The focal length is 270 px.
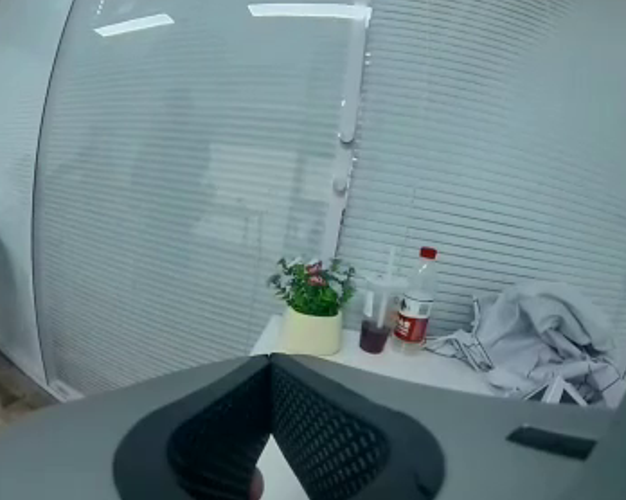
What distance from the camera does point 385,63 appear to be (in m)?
0.535

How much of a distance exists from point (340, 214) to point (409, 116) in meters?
0.273

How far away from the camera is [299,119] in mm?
573

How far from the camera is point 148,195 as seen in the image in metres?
0.644

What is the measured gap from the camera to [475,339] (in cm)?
52.0

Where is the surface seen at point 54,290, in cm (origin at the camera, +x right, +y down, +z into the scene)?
(-95.4, 18.4, 75.4)

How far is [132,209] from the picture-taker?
657 millimetres

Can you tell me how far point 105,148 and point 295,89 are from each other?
0.597 meters

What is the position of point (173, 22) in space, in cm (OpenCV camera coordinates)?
(-38.1, -64.5, 54.5)

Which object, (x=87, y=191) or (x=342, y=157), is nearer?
(x=342, y=157)

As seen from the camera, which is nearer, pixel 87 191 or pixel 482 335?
pixel 482 335

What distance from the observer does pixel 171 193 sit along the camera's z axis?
63.6 centimetres

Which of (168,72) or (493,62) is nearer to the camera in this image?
(493,62)

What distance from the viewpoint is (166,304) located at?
69.6 cm

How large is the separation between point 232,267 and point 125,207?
1.230 ft

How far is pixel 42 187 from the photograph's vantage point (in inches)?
26.96

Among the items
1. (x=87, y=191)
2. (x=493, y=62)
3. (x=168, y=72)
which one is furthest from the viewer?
(x=87, y=191)

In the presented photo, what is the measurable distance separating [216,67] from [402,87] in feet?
1.504

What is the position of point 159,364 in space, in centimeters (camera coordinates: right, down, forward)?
(-46.5, 36.9, 74.0)

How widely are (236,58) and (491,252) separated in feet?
2.548

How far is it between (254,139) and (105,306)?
71.7 cm

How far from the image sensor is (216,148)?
603 millimetres

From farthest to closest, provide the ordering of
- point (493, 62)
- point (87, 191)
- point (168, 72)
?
point (87, 191) > point (168, 72) > point (493, 62)
